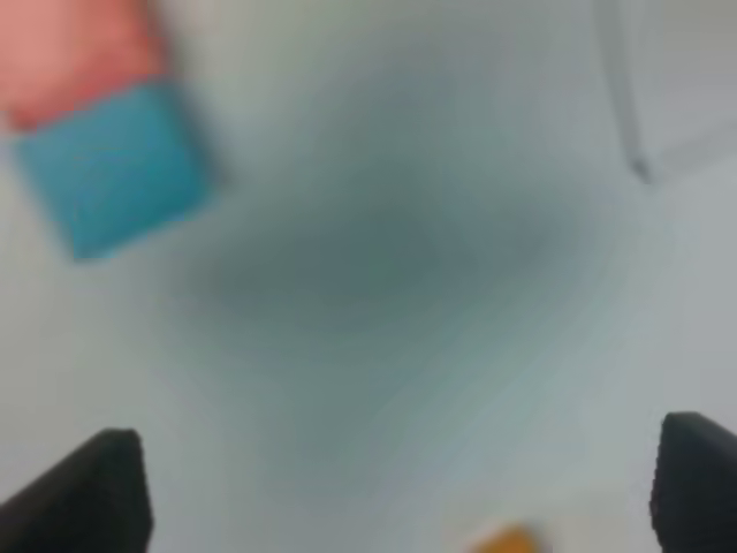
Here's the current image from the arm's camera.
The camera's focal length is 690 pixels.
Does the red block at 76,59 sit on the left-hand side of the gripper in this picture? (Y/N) Y
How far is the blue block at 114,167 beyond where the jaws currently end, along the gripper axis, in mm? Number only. 120
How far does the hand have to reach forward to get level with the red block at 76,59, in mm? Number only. 122
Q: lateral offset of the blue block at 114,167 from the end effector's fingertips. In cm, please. 8.4 to the left
